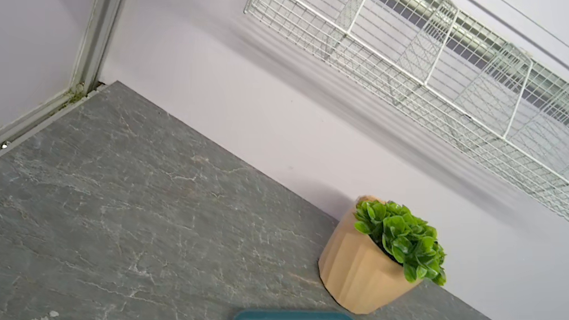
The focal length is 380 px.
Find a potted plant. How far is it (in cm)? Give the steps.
Location: (384, 252)
Edges: (319, 272), (434, 228)
Size in the image = sqrt((434 - 319)^2 + (272 - 228)^2) = 123 px
Real size: about 17.3 cm
Distance from the camera = focal length * real size / size in the image = 380 * 17.3 / 123 = 53.4 cm
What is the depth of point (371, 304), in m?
0.54
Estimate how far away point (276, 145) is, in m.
0.70
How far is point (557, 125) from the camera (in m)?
0.58
